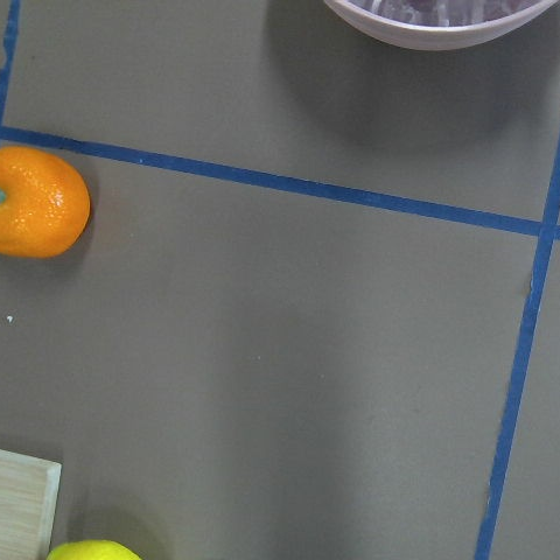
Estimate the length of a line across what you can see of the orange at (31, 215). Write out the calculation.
Physical size ≈ 7.2 cm
Opposite edges: (31, 147), (31, 257)
Size in pixels = 257 - 147 = 110 px
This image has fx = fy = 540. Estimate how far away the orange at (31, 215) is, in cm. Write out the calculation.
Distance = focal length × physical size / size in pixels = 540 × 7.2 / 110 = 35.3 cm
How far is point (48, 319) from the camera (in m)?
0.39
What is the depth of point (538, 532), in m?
0.37
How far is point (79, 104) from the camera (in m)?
0.39
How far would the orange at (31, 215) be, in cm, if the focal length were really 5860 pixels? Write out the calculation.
Distance = focal length × physical size / size in pixels = 5860 × 7.2 / 110 = 383.6 cm
